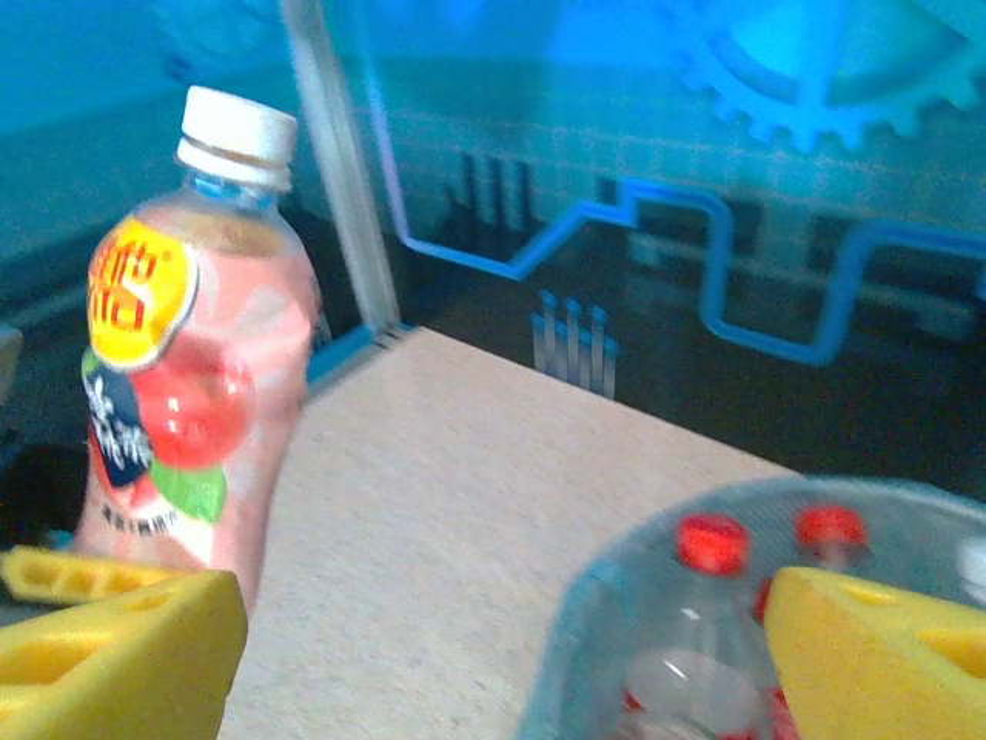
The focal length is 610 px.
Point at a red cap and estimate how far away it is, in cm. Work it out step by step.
Position in the image: (714, 540)
Edge pixels: (678, 544), (749, 544)
Span in pixels = 749 - 678 = 71 px
Real span ≈ 3.0 cm
Depth = focal length × real span / span in pixels = 610 × 3.0 / 71 = 25.8 cm
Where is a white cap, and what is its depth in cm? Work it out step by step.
Position in the image: (238, 139)
Edge pixels: (229, 179), (249, 100)
Span in pixels = √((249 - 229)² + (179 - 100)²) = 81 px
Real span ≈ 2.3 cm
Depth = focal length × real span / span in pixels = 610 × 2.3 / 81 = 17.3 cm
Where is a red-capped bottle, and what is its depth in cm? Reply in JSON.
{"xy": [700, 679], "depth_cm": 26.4}
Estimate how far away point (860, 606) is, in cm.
7.5
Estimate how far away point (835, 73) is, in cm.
45.6
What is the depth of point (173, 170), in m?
0.712
